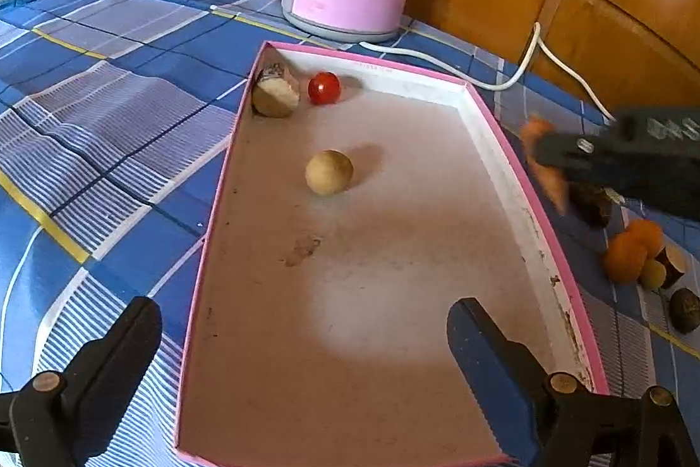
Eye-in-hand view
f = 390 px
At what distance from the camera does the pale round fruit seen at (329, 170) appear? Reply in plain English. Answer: From the lens, the pale round fruit seen at (329, 170) is about 20.8 centimeters away.
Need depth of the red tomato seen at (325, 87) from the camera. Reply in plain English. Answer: The red tomato seen at (325, 87) appears at a camera distance of 28.2 centimeters.
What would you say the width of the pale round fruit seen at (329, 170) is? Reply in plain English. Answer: For the pale round fruit seen at (329, 170), the width is 2.6 centimeters.
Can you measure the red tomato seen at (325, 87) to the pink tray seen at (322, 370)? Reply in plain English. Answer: The red tomato seen at (325, 87) and the pink tray seen at (322, 370) sit about 20.1 centimeters from each other.
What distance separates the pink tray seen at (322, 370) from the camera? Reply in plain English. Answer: The depth of the pink tray seen at (322, 370) is 14.9 centimeters.
